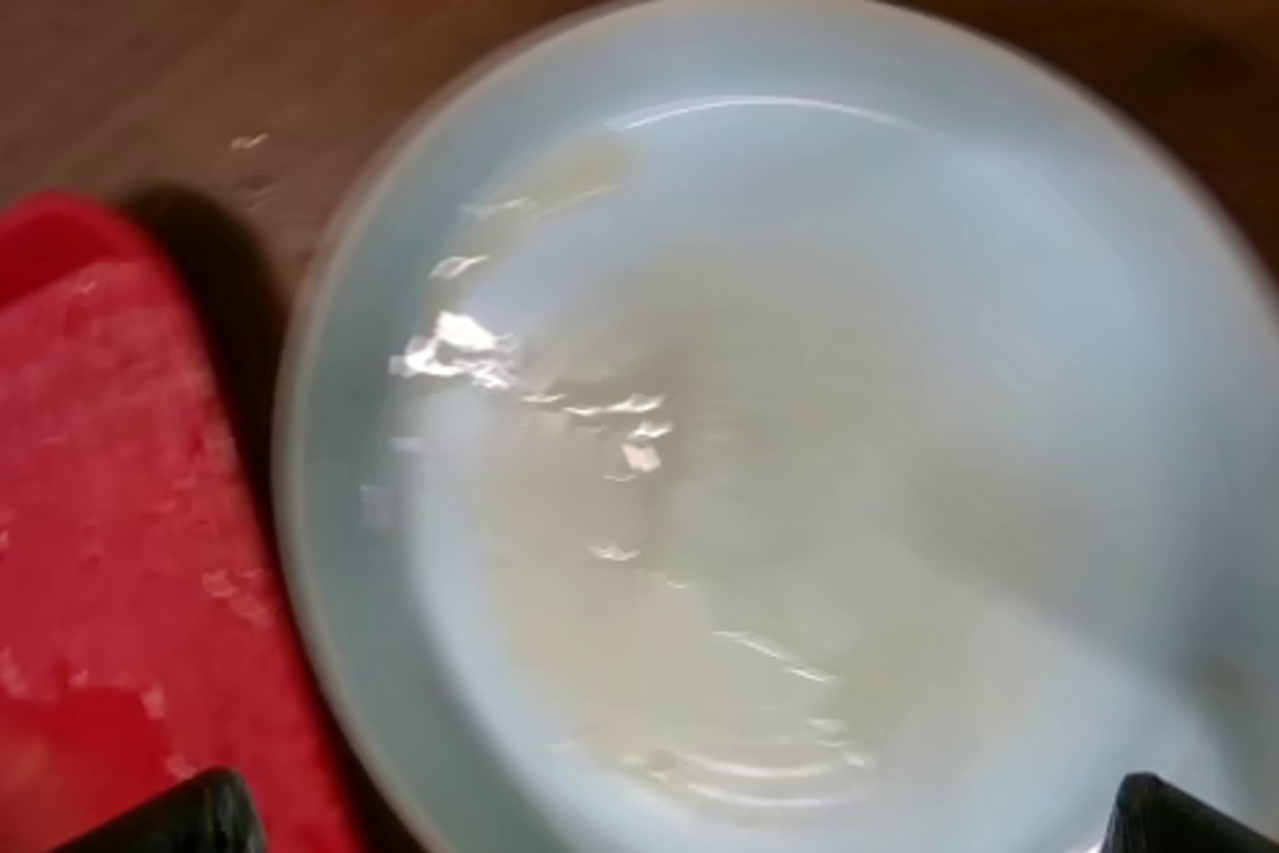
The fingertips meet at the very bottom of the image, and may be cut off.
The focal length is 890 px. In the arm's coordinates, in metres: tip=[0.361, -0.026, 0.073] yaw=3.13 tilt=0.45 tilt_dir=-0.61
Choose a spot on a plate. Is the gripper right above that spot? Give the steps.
Plate: at (813, 515)
Going straight down, the gripper lands at: (842, 599)
Gap right in the picture ≈ -0.006 m
Gap up in the picture ≈ 0.017 m
Picture right, in the arm's axes = (cos(yaw), sin(yaw)) = (cos(3.13), sin(3.13)) = (-1.000, 0.012)
Picture up, in the arm's axes = (-sin(yaw), cos(yaw)) = (-0.012, -1.000)
Move = gap right × picture right + gap up × picture up = -0.006 × (-1.000, 0.012) + 0.017 × (-0.012, -1.000) = (0.006, -0.017) m
New position = tip + move = (0.361, -0.026) + (0.006, -0.017) = (0.367, -0.043) m
Length of the move = √(0.006² + (-0.017)²) = 0.018 m
Lined up (within 0.02 m)? 0.018 < 0.02, so yes
